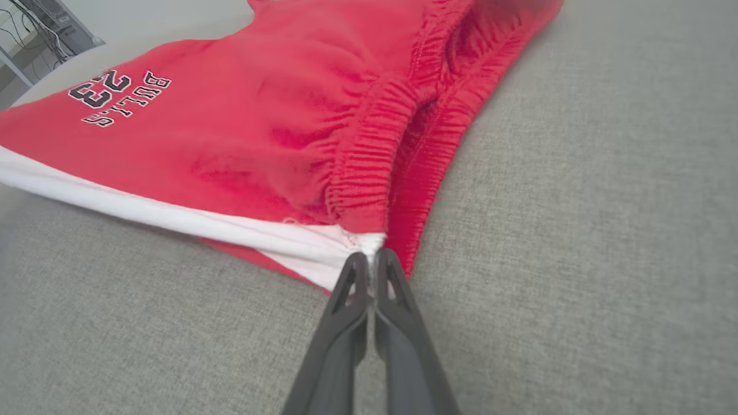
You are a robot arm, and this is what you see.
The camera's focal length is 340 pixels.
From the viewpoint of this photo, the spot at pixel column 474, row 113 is 0.17 meters away.
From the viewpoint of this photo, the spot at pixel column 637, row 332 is 0.10 meters away.
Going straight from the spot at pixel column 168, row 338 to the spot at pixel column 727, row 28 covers 0.31 meters.
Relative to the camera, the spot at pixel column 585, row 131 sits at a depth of 0.15 meters.
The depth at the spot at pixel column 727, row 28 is 0.17 meters.
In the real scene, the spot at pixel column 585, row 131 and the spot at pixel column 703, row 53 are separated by 0.08 meters, point to point.
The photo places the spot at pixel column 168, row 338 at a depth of 0.15 meters.
